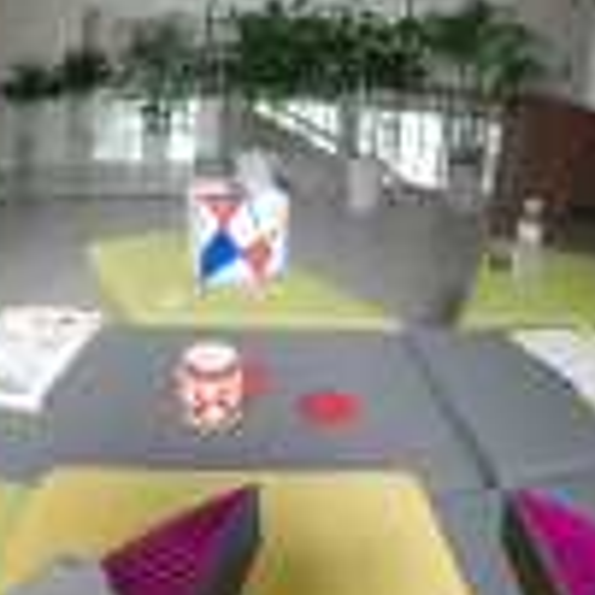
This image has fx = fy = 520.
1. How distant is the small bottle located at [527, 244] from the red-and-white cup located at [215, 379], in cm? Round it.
About 104 cm, straight-line.
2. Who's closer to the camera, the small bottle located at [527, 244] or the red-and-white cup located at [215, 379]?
The red-and-white cup is the nearer one.
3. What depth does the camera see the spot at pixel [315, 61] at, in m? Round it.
I'd say 3.71 m.
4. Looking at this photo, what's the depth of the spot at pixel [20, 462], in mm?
Roughly 574 mm from the viewpoint.
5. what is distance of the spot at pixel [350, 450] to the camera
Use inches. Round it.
I'd say 26 in.
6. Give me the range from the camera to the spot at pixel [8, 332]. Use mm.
880 mm.
